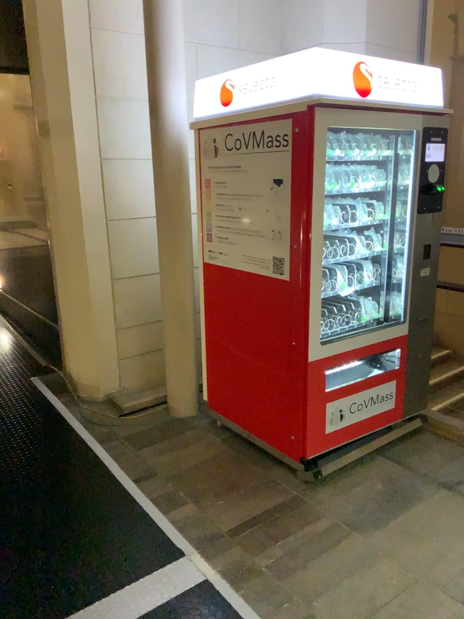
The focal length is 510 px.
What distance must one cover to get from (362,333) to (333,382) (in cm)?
30

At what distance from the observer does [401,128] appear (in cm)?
261

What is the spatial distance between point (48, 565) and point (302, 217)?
1797mm

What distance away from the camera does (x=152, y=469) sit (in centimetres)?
278

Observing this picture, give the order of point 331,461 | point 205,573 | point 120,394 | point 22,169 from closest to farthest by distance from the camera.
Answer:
1. point 205,573
2. point 331,461
3. point 120,394
4. point 22,169

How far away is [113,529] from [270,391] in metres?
1.03

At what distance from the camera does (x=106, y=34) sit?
3.21 m

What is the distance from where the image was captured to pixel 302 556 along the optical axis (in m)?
2.14

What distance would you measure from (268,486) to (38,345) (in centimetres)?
232

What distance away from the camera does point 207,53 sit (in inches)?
143

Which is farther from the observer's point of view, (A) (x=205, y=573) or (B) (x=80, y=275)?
(B) (x=80, y=275)

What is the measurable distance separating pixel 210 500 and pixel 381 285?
2.10 metres

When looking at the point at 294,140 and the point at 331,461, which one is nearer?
the point at 294,140

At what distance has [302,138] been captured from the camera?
2246 millimetres

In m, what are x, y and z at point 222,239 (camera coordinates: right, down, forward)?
(-0.05, -0.35, 2.87)

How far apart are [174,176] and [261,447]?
164 cm

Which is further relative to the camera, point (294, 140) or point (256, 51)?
point (256, 51)

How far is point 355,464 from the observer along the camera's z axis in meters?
2.78

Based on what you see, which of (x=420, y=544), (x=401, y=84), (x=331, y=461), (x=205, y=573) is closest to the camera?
(x=205, y=573)

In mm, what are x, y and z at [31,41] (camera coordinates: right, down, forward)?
(-1238, -1622, 3184)

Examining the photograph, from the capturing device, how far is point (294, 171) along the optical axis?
90.4 inches

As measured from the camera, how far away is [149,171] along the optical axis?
11.3 feet

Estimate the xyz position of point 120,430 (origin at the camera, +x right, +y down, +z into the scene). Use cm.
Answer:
(-69, 80, 321)
